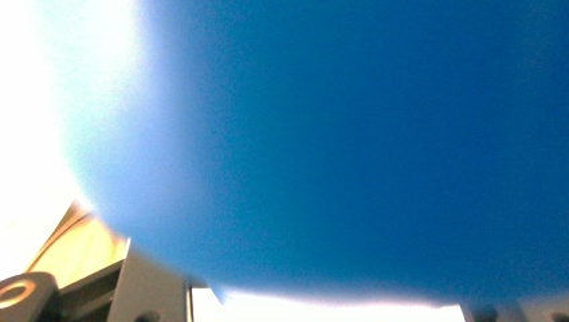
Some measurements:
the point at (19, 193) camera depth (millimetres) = 286
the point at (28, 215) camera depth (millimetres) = 289
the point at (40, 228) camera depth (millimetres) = 289
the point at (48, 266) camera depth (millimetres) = 274
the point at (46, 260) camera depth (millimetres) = 277
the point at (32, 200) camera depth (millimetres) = 294
